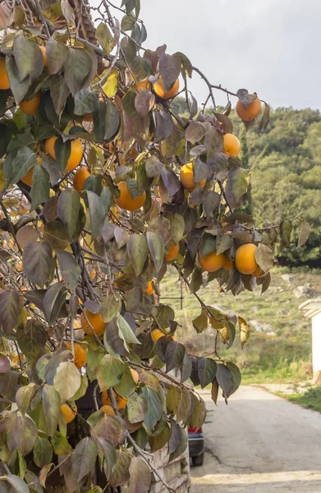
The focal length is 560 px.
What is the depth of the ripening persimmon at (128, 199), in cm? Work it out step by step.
Edge pixels: (115, 199), (145, 199)
Real size ~ 6.4 cm
Size in pixels = 145 - 115 = 30 px
Distance = focal length * real size / size in pixels = 560 * 6.4 / 30 = 119.5 cm
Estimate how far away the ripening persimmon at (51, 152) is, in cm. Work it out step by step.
Edge pixels: (45, 152), (83, 152)
Real size ~ 7.2 cm
Size in pixels = 83 - 45 = 38 px
Distance = focal length * real size / size in pixels = 560 * 7.2 / 38 = 106.1 cm
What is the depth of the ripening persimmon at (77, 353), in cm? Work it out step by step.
Edge pixels: (67, 341), (81, 368)
Real size ~ 6.1 cm
Size in pixels = sqrt((81 - 67)**2 + (368 - 341)**2) = 30 px
Distance = focal length * real size / size in pixels = 560 * 6.1 / 30 = 113.9 cm
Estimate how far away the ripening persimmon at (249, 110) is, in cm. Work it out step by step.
Edge pixels: (235, 109), (261, 109)
Real size ~ 5.8 cm
Size in pixels = 261 - 235 = 26 px
Distance = focal length * real size / size in pixels = 560 * 5.8 / 26 = 124.9 cm
